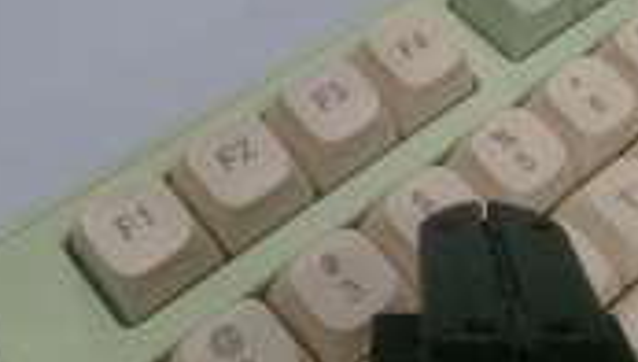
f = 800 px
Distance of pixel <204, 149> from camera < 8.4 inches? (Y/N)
Y
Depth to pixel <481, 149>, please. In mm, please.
That's 133 millimetres.
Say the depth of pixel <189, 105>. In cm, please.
Its depth is about 19.0 centimetres.
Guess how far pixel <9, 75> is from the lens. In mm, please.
It's roughly 198 millimetres from the lens.
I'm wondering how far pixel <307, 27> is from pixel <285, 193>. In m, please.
Around 0.081 metres.
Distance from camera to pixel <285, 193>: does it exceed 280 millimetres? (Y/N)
N
